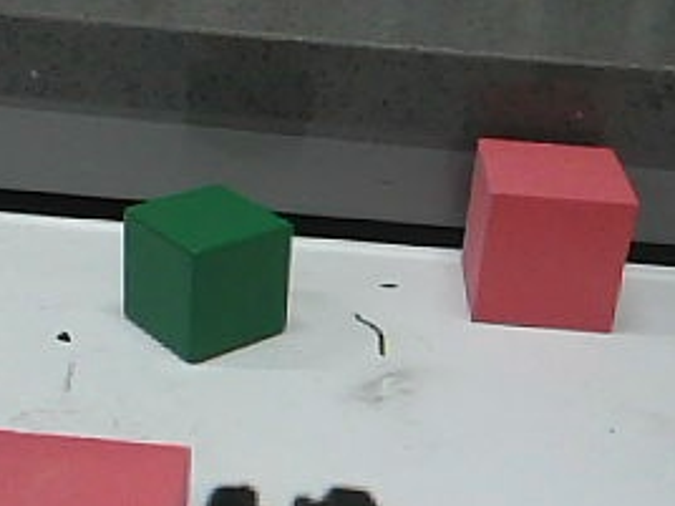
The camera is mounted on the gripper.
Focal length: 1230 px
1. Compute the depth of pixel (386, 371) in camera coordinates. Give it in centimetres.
Maybe 48.0 cm.
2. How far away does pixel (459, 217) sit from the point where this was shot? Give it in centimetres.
It's 58.4 cm away.
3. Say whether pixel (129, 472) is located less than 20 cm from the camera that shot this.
no
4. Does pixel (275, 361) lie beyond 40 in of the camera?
no
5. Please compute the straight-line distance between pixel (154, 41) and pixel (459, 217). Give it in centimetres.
It's about 16.2 cm.
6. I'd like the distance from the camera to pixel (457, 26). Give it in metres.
It's roughly 0.581 m from the lens.
